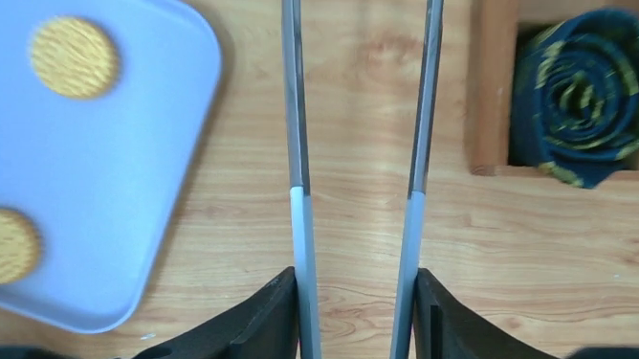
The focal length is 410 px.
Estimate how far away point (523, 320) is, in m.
0.30
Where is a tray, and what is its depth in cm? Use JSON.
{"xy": [80, 163], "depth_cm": 26.5}
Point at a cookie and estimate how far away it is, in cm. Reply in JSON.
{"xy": [7, 250], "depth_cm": 26.0}
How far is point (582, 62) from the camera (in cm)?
23.5
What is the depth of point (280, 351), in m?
0.11
